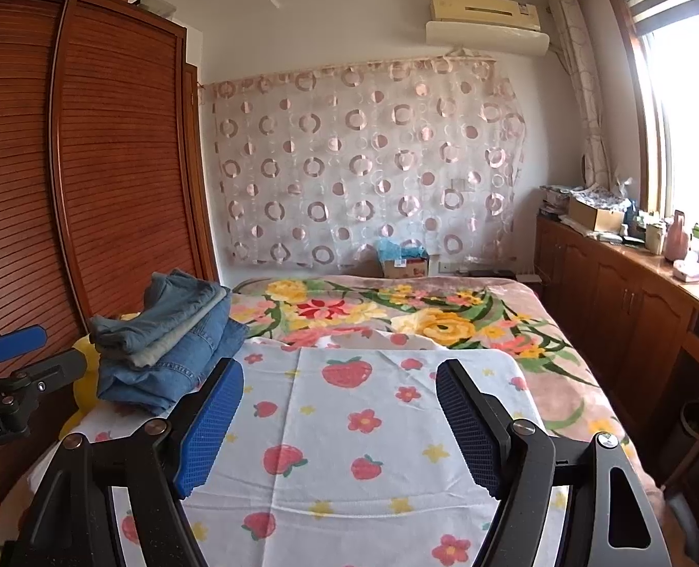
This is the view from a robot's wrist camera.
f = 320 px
> For my depth test, please say which of the point at x=92, y=352 and the point at x=438, y=51 is the farther object.
the point at x=438, y=51
> For my depth test, please say which of the point at x=214, y=29 and the point at x=566, y=83 is the farther object.
the point at x=214, y=29
> For my depth test, please say which of the point at x=160, y=186 and the point at x=529, y=239 is the farther object.
the point at x=529, y=239
> Say the depth of the point at x=534, y=222. (in feet) A rough figure will do. Write numbers in words.
six feet
> Not the pixel distance, the real one: how far is the point at x=160, y=186 from the point at x=214, y=29 in feet? A rough figure will do. Write numbers in words.
six feet
> Checking: how far is the point at x=438, y=51 from the point at x=92, y=352 in feet? A rough figure will do. Write numbers in words.
eight feet
> Kindly provide the distance between the point at x=534, y=222 and the point at x=566, y=83. (in feet) A rough figure will do. Write numbers in words.
four feet
